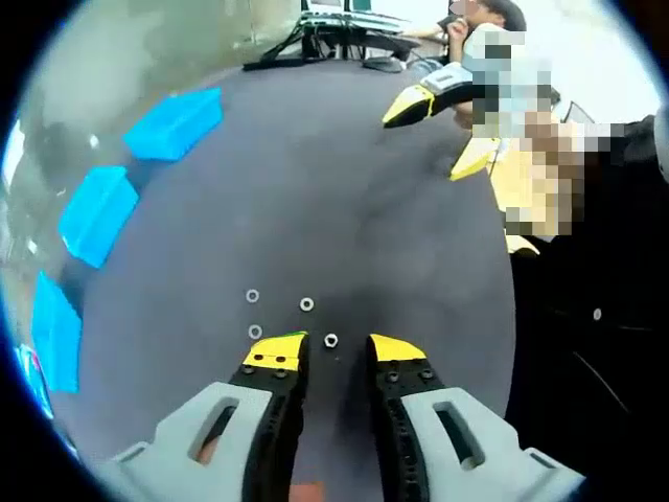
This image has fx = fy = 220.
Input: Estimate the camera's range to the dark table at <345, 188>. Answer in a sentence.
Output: The camera is separated from the dark table at <345, 188> by 7.7 in.
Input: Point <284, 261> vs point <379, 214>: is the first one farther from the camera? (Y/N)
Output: N.
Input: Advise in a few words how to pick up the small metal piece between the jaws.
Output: Pinch it gently by its outer edges.
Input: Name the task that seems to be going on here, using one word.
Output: Sorting
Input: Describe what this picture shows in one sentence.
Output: A gripper with yellow-tipped jaws is held over a dark round-looking table with a few small metal rings or nuts on it, blue bins along the left, and another yellow-tipped gripper and people at the upper right.
